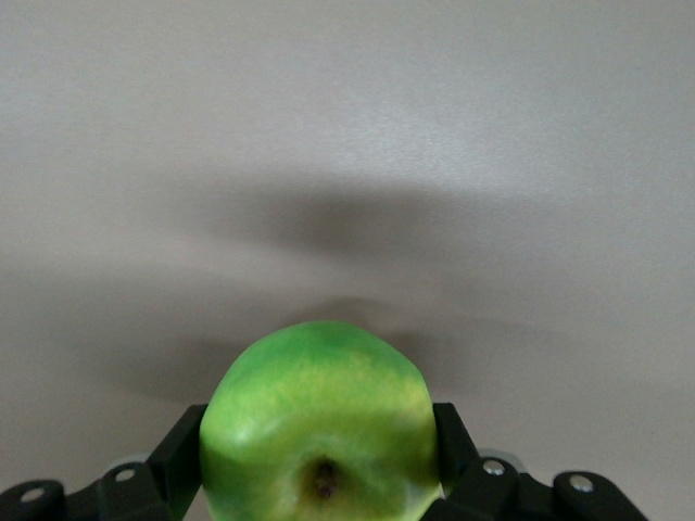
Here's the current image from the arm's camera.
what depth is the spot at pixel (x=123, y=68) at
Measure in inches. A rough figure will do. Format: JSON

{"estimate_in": 8}

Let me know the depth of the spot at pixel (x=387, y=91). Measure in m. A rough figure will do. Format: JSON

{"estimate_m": 0.20}

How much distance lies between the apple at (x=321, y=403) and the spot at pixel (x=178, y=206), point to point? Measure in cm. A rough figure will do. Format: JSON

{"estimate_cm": 15}

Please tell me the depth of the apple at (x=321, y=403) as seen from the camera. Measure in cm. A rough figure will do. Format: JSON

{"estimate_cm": 12}

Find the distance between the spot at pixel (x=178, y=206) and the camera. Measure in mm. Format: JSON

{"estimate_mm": 221}

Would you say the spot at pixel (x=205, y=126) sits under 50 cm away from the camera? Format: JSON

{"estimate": true}

